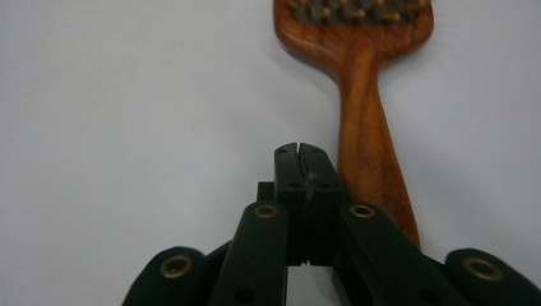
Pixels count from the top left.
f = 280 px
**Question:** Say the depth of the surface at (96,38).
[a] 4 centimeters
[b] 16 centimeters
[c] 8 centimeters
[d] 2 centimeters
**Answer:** b

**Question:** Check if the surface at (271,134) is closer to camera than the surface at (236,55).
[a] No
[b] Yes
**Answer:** b

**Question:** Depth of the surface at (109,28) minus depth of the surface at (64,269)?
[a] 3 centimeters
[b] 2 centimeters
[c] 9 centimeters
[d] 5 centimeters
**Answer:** d

